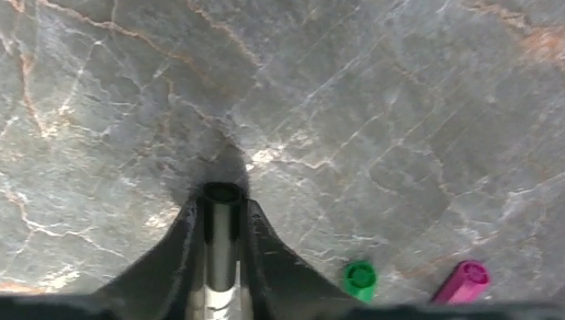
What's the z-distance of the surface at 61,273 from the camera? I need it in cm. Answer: 15.0 centimeters
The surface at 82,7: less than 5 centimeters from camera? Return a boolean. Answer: false
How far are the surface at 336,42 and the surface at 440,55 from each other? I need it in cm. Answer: 3.3 centimeters
